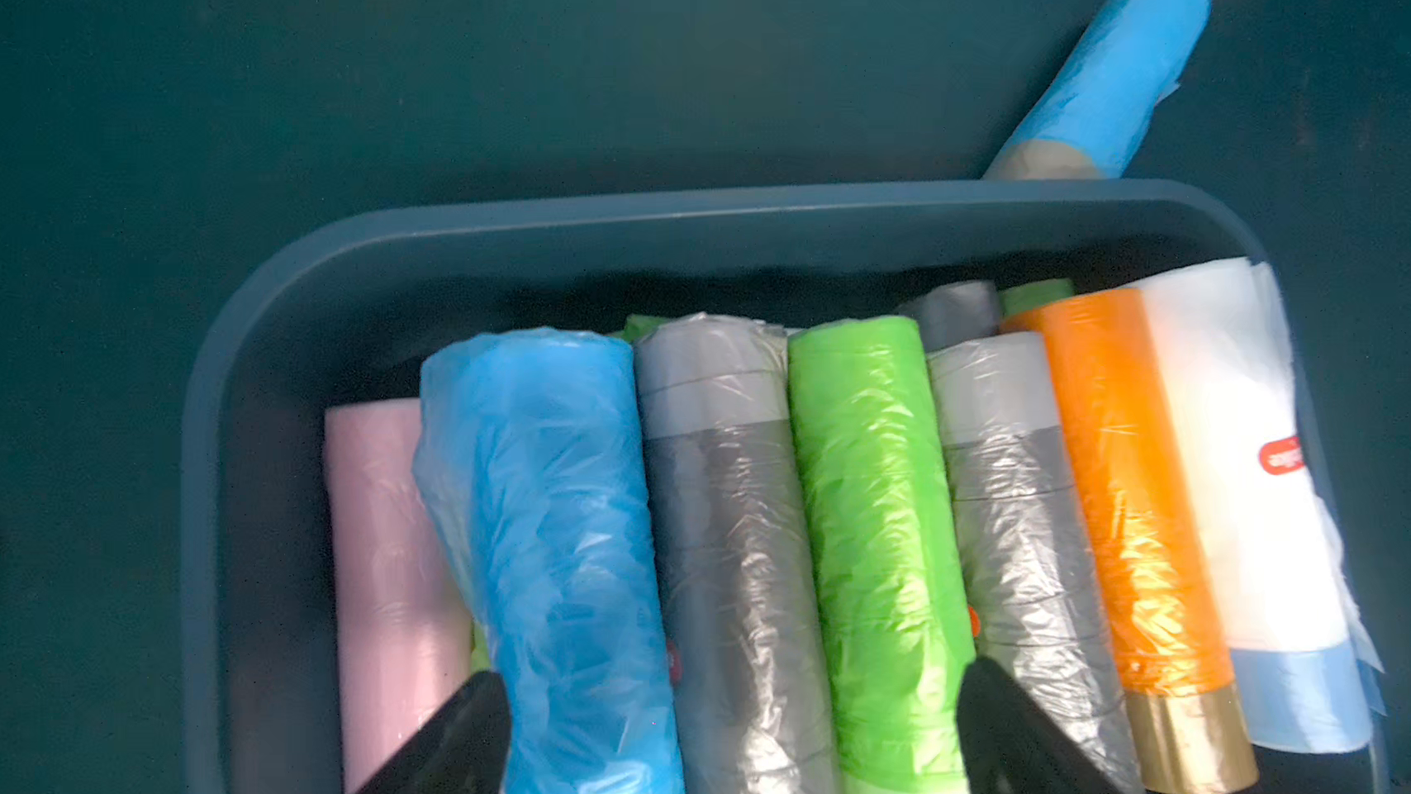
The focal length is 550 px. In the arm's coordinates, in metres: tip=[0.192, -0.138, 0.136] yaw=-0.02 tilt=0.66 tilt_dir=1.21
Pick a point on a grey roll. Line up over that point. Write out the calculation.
Grey roll: at (723, 513)
Going straight down, the gripper lands at: (678, 599)
Error right in the picture ≈ 0.012 m
Error up in the picture ≈ 0.019 m
Picture right, in the arm's axes = (cos(yaw), sin(yaw)) = (cos(-0.02), sin(-0.02)) = (1.000, -0.020)
Picture up, in the arm's axes = (-sin(yaw), cos(yaw)) = (0.020, 1.000)
Move = error right · picture right + error up · picture up = 0.012 · (1.000, -0.020) + 0.019 · (0.020, 1.000) = (0.012, 0.019) m
Target = tip + move = (0.192, -0.138) + (0.012, 0.019) = (0.204, -0.119) m
Distance to move = √(0.012² + 0.019²) = 0.022 m
Lined up before moving (within 0.02 m)? 0.022 ≥ 0.02, so no
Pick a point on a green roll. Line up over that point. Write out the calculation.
Green roll: at (869, 513)
Going straight down, the gripper lands at: (678, 599)
Error right in the picture ≈ 0.052 m
Error up in the picture ≈ 0.019 m
Picture right, in the arm's axes = (cos(yaw), sin(yaw)) = (cos(-0.02), sin(-0.02)) = (1.000, -0.020)
Picture up, in the arm's axes = (-sin(yaw), cos(yaw)) = (0.020, 1.000)
Move = error right · picture right + error up · picture up = 0.052 · (1.000, -0.020) + 0.019 · (0.020, 1.000) = (0.052, 0.018) m
Target = tip + move = (0.192, -0.138) + (0.052, 0.018) = (0.244, -0.120) m
Distance to move = √(0.052² + 0.018²) = 0.055 m
Lined up before moving (within 0.02 m)? 0.055 ≥ 0.02, so no
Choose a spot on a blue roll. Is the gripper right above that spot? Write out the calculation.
Blue roll: at (551, 531)
Going straight down, the gripper lands at: (678, 599)
Error right in the picture ≈ -0.031 m
Error up in the picture ≈ 0.018 m
Picture right, in the arm's axes = (cos(yaw), sin(yaw)) = (cos(-0.02), sin(-0.02)) = (1.000, -0.020)
Picture up, in the arm's axes = (-sin(yaw), cos(yaw)) = (0.020, 1.000)
Move = error right · picture right + error up · picture up = -0.031 · (1.000, -0.020) + 0.018 · (0.020, 1.000) = (-0.031, 0.019) m
Target = tip + move = (0.192, -0.138) + (-0.031, 0.019) = (0.161, -0.119) m
Distance to move = √((-0.031)² + 0.019²) = 0.036 m
Lined up (within 0.02 m)? 0.036 ≥ 0.02, so no
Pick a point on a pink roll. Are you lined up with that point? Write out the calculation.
Pink roll: at (380, 558)
Going straight down, the gripper lands at: (678, 599)
Error right in the picture ≈ -0.081 m
Error up in the picture ≈ 0.006 m
Picture right, in the arm's axes = (cos(yaw), sin(yaw)) = (cos(-0.02), sin(-0.02)) = (1.000, -0.020)
Picture up, in the arm's axes = (-sin(yaw), cos(yaw)) = (0.020, 1.000)
Move = error right · picture right + error up · picture up = -0.081 · (1.000, -0.020) + 0.006 · (0.020, 1.000) = (-0.081, 0.008) m
Target = tip + move = (0.192, -0.138) + (-0.081, 0.008) = (0.111, -0.130) m
Distance to move = √((-0.081)² + 0.008²) = 0.081 m
Lined up (within 0.02 m)? 0.081 ≥ 0.02, so no
